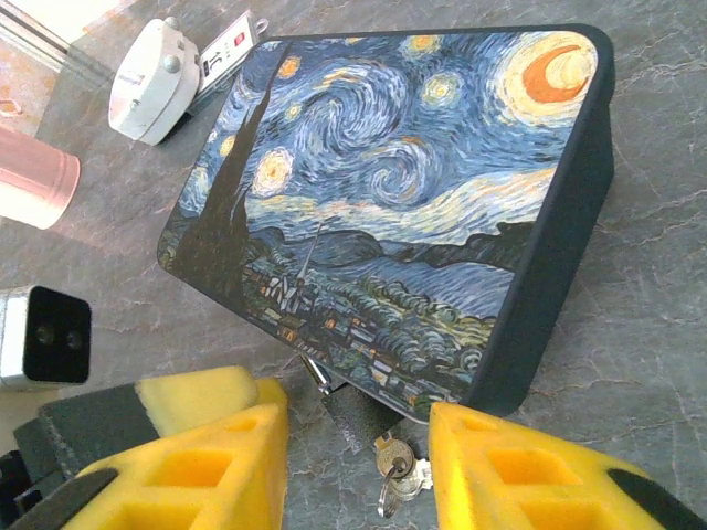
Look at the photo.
What 3D move, in the hand's own frame, puts the fingertips on the key at (398, 473)? Round it. Answer in a sentence.
I can touch the key at (398, 473) with my fingertips by moving 2 cm to the right, 9 cm down and 6 cm forward.
